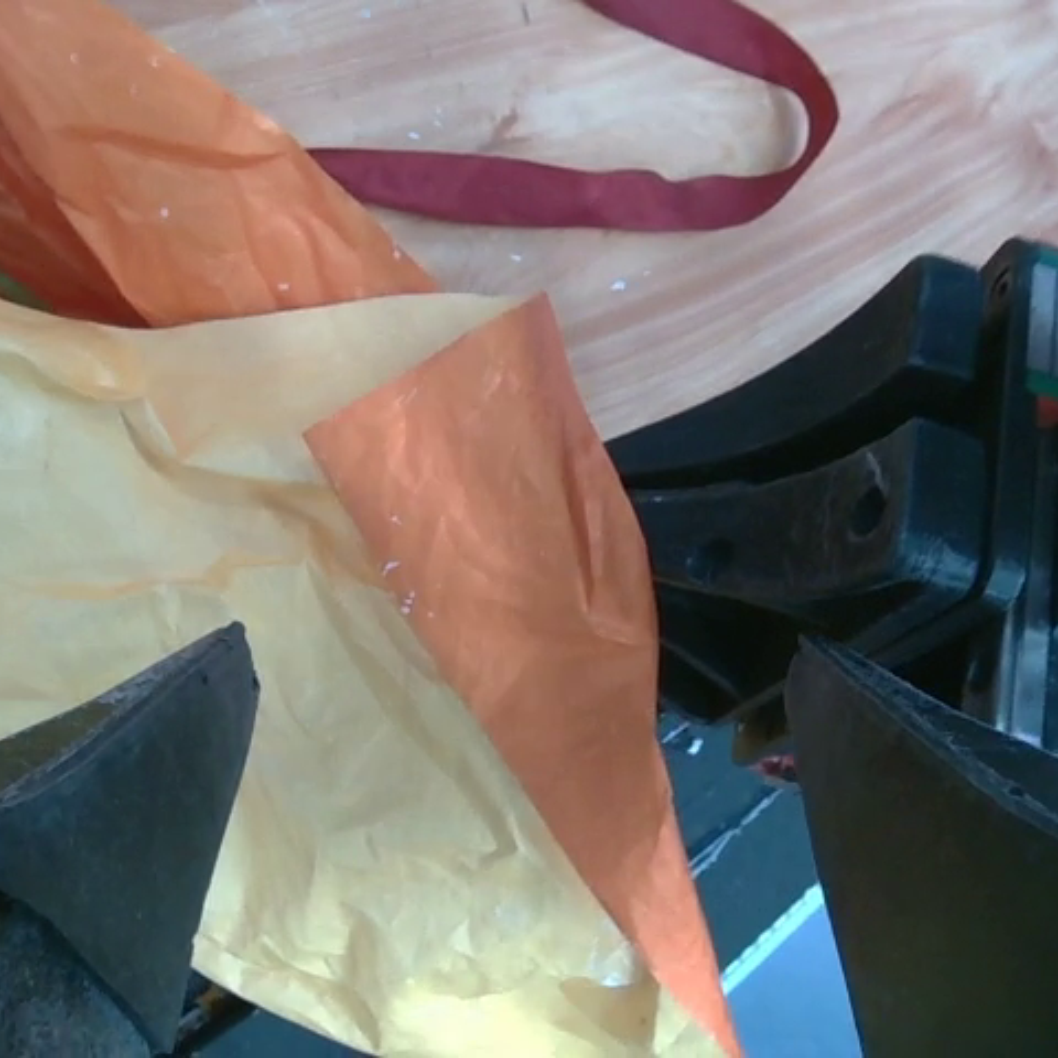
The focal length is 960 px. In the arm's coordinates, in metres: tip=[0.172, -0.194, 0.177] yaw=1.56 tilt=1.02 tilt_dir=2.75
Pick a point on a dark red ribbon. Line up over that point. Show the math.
Dark red ribbon: at (468, 188)
Going straight down, the gripper lands at: (489, 645)
Gap right in the picture: about 0.075 m, after correcting for the viewing angle (in raw pixels, the point is left of the landing spot)
Gap up in the picture: about 0.143 m
Picture right, in the arm's axes = (cos(yaw), sin(yaw)) = (cos(1.56), sin(1.56)) = (0.011, 1.000)
Picture up, in the arm's axes = (-sin(yaw), cos(yaw)) = (-1.000, 0.011)
Move = gap right * picture right + gap up * picture up = 0.075 * (0.011, 1.000) + 0.143 * (-1.000, 0.011) = (-0.142, 0.077) m
New position = tip + move = (0.172, -0.194) + (-0.142, 0.077) = (0.030, -0.117) m
Distance to move = sqrt((-0.142)^2 + 0.077^2) = 0.162 m
Lined up before the move (within 0.02 m)? 0.162 >= 0.02, so no
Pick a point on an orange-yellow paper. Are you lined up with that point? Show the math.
Orange-yellow paper: at (93, 164)
Going straight down, the gripper lands at: (489, 645)
Gap right in the picture: about -0.057 m
Gap up in the picture: about 0.083 m
Picture right, in the arm's axes = (cos(yaw), sin(yaw)) = (cos(1.56), sin(1.56)) = (0.011, 1.000)
Picture up, in the arm's axes = (-sin(yaw), cos(yaw)) = (-1.000, 0.011)
Move = gap right * picture right + gap up * picture up = -0.057 * (0.011, 1.000) + 0.083 * (-1.000, 0.011) = (-0.084, -0.056) m
New position = tip + move = (0.172, -0.194) + (-0.084, -0.056) = (0.088, -0.250) m
Distance to move = sqrt((-0.084)^2 + (-0.056)^2) = 0.101 m
Lined up (within 0.02 m)? 0.101 >= 0.02, so no
